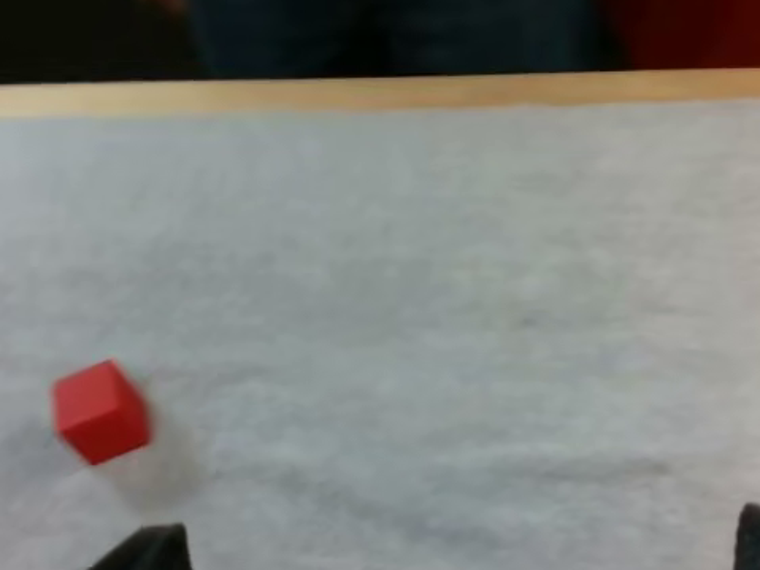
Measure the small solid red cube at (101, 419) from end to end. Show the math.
Actual size ≈ 5.4 cm
Opposite edges: (81, 370), (116, 455)
Apparent size = √((116 − 81)² + (455 − 370)²) = 92 px
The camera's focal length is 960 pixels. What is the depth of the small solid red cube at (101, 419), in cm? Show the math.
Distance = focal length × actual size / apparent size = 960 × 5.4 / 92 = 56.3 cm
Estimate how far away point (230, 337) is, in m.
0.604
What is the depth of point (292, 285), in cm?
62.0
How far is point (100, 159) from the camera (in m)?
0.730
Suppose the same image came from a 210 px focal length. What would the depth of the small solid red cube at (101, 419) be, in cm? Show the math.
Distance = focal length × actual size / apparent size = 210 × 5.4 / 92 = 12.3 cm
